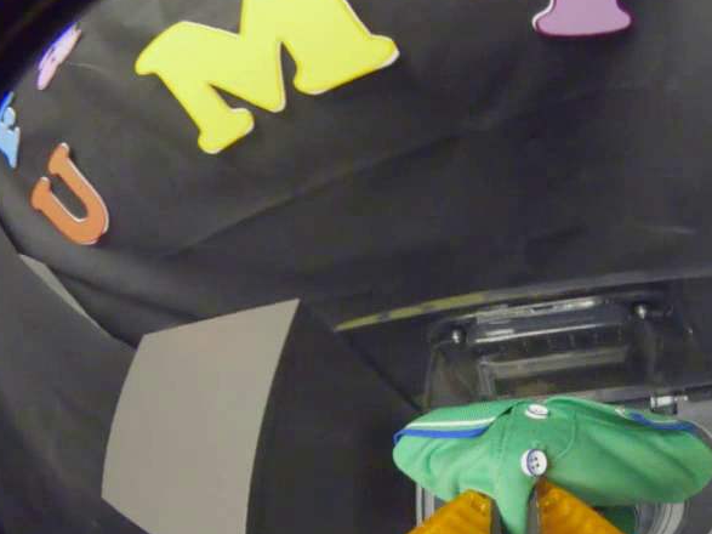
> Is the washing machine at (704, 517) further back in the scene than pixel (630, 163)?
no
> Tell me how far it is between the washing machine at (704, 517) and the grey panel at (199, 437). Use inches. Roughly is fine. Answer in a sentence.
The 3D distance between the washing machine at (704, 517) and the grey panel at (199, 437) comes to 21 inches.
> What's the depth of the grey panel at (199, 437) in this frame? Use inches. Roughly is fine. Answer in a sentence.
The grey panel at (199, 437) is at a depth of 13 inches.
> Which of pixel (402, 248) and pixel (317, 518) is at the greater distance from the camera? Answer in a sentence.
Measured from the camera, the farther of pixel (402, 248) and pixel (317, 518) is pixel (402, 248).
